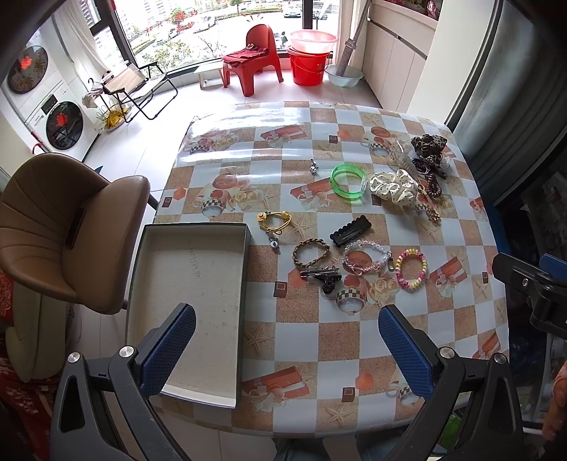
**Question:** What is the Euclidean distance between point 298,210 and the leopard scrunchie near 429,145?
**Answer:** 36.5 centimetres

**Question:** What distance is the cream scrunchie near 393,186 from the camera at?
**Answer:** 37.2 centimetres

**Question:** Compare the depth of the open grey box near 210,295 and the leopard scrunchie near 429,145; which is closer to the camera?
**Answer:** The open grey box

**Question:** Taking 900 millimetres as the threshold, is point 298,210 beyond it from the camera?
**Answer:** Nope

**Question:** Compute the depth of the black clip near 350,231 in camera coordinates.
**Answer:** 37.6 centimetres

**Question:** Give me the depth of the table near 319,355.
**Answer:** 30.5 centimetres

